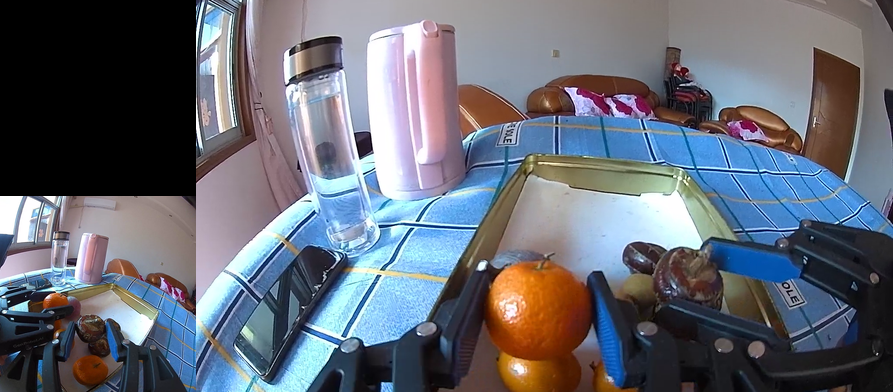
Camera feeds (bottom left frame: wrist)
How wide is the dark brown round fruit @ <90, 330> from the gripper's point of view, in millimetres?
37
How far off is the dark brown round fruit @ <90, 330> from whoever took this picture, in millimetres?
109
